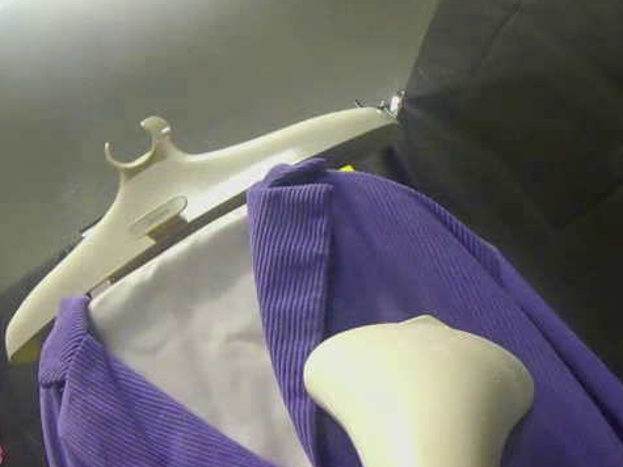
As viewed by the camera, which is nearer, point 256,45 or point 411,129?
point 411,129

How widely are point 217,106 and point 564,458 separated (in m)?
2.572

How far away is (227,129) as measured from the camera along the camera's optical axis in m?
2.638

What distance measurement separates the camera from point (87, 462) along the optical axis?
0.616 feet

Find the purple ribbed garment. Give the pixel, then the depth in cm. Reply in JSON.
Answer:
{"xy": [445, 294], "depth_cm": 21.8}

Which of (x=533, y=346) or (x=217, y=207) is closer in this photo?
(x=533, y=346)

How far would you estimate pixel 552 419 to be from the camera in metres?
0.166

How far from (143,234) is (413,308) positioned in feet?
0.676

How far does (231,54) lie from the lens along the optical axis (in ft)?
6.923

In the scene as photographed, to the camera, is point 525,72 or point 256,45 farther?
point 256,45

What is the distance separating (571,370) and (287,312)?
0.156m

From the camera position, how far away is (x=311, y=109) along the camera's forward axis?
269.9cm

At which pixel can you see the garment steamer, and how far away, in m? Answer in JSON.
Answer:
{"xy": [425, 463], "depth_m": 0.098}

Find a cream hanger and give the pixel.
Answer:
(169,194)

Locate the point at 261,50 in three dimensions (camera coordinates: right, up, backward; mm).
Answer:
(-341, 1165, -2172)

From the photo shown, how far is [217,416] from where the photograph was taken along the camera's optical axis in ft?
0.720

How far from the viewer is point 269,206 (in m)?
0.259

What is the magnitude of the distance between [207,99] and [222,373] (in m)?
2.386

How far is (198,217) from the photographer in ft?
1.032

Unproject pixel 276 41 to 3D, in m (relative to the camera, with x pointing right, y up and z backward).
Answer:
(-0.270, 1.220, -2.150)
